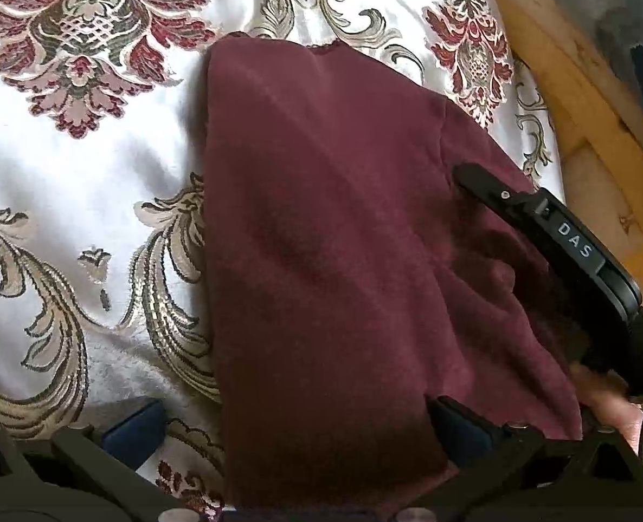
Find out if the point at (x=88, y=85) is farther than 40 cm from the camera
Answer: Nope
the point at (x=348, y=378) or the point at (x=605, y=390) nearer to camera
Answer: The point at (x=348, y=378)
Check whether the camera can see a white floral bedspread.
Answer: Yep
